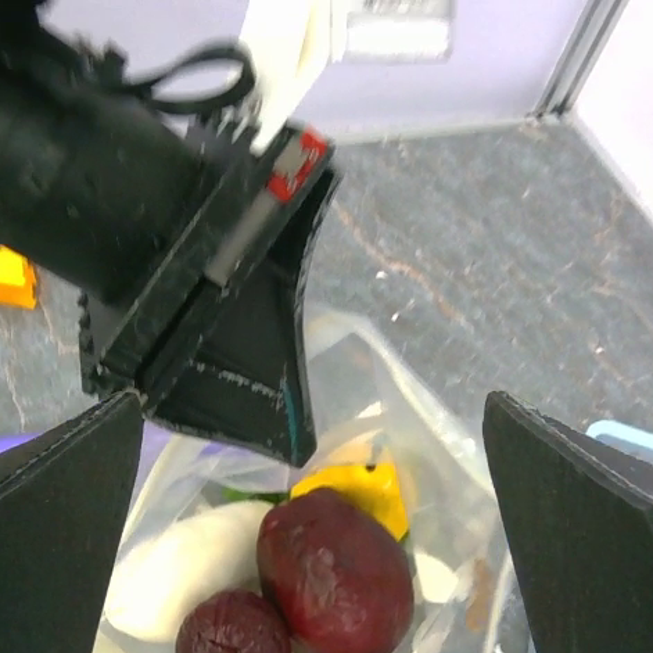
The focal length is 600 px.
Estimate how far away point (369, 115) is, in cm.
73.3
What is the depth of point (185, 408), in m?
0.200
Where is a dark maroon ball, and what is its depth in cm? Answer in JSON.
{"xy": [233, 634], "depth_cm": 25.7}
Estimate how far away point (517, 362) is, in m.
0.514
